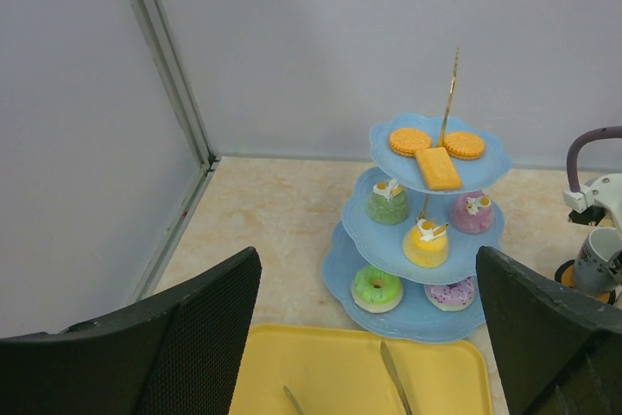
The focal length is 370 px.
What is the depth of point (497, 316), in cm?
12.6
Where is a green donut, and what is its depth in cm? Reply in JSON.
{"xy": [376, 285], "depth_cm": 49.8}
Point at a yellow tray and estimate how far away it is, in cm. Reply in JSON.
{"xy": [320, 360], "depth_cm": 45.4}
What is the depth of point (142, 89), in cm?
57.9
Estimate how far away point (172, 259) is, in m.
0.559
